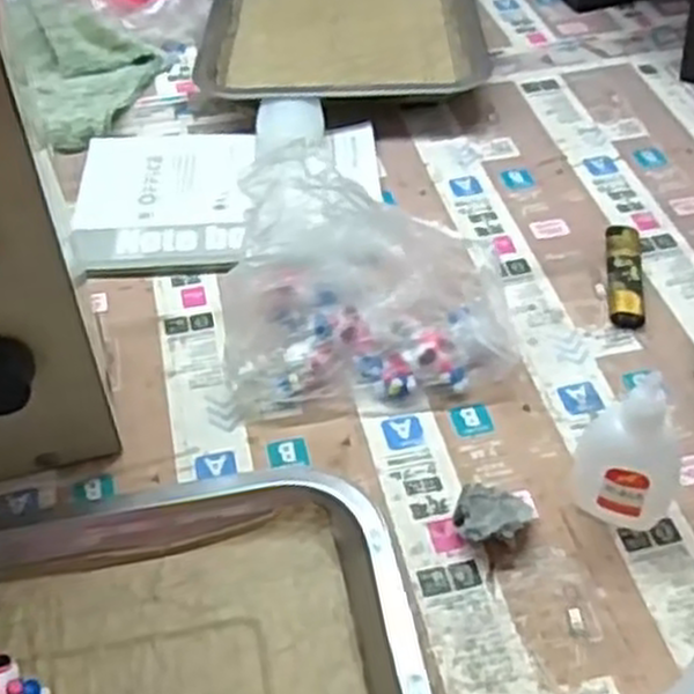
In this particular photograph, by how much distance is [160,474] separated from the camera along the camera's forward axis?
0.45m

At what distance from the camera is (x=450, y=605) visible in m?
0.40

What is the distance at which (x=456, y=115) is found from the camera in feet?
2.18

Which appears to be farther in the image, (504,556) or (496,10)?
(496,10)

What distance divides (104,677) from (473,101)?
0.47 meters

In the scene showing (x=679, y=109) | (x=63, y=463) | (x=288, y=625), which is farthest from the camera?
(x=679, y=109)

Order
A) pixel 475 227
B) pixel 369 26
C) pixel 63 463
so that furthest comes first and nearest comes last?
1. pixel 369 26
2. pixel 475 227
3. pixel 63 463

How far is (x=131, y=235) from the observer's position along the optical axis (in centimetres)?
56.5

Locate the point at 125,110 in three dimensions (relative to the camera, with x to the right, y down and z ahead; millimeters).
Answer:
(-161, -172, 671)

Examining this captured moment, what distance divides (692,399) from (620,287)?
77 millimetres

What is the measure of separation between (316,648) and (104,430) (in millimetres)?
146

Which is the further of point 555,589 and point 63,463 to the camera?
point 63,463

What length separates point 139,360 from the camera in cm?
50.5

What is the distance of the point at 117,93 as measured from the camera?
676 millimetres

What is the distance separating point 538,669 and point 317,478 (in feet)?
0.41

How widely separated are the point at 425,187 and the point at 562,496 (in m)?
0.25

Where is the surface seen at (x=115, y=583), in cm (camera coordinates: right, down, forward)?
(-10.2, 10.4, 41.1)

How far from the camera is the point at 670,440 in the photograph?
1.324 ft

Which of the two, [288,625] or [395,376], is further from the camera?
[395,376]

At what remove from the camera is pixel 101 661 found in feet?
1.27

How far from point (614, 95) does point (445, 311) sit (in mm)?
294

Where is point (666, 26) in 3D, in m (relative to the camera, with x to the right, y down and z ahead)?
(0.259, -0.260, 0.745)

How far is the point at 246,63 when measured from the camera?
2.261 feet
